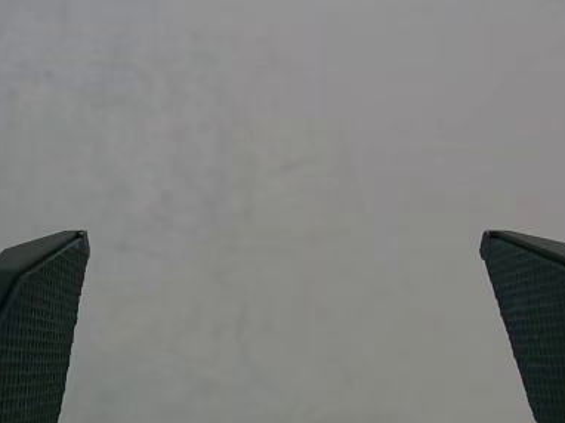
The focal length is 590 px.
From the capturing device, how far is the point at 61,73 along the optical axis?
0.205 metres

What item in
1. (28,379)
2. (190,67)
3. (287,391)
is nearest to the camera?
(28,379)

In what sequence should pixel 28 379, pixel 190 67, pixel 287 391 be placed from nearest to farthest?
1. pixel 28 379
2. pixel 287 391
3. pixel 190 67

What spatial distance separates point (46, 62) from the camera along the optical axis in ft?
0.678

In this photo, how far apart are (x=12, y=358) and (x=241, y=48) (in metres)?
0.170

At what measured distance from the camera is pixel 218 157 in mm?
190

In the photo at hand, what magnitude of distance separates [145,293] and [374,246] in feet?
0.224

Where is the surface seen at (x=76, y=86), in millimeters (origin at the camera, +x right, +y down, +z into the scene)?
(-74, -45, 202)

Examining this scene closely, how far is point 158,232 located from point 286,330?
4.8 centimetres

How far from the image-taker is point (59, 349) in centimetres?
8.6

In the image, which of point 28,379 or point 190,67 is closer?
point 28,379

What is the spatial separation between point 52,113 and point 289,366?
117 mm

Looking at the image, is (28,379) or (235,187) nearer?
(28,379)

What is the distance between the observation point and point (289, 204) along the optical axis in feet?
0.596

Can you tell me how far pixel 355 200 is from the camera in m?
0.184

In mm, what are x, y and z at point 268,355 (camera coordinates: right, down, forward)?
(-4, 39, 159)

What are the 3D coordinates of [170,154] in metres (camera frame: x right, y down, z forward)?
(-0.037, -0.019, 0.190)

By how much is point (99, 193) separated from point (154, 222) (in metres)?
0.021

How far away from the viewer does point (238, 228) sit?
17.8 cm

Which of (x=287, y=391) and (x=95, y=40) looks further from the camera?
(x=95, y=40)

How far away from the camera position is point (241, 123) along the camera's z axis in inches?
7.76

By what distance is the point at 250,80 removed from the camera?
0.209 meters

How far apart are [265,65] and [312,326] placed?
9.9cm
